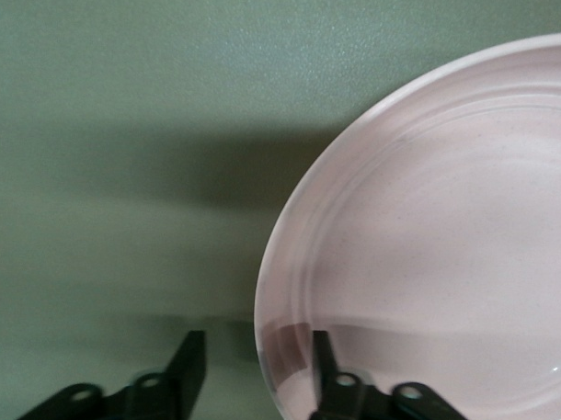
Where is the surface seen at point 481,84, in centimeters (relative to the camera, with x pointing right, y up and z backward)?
(6.6, 4.2, -11.8)

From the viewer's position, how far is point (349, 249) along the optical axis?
0.474ft

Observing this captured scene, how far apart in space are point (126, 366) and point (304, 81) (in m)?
0.153

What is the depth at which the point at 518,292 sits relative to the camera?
14.7cm

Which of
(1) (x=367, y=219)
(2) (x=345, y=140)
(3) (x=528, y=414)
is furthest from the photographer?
(3) (x=528, y=414)

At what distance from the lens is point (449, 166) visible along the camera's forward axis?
0.436ft

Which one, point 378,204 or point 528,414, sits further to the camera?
point 528,414

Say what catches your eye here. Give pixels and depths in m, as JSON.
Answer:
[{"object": "pink plate", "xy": [424, 257], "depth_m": 0.144}]

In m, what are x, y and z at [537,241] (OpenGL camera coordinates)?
(0.102, -0.012, -0.140)

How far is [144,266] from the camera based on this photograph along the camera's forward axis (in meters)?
0.155

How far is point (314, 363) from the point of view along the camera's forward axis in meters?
0.134

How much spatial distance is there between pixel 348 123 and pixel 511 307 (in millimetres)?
104

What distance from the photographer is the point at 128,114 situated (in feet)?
0.450

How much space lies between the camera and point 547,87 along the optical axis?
121 mm

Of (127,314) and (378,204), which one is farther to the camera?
(127,314)

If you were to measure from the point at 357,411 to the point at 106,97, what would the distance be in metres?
0.138

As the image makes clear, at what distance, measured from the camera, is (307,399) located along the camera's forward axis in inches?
5.94

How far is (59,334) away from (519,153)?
0.212 m
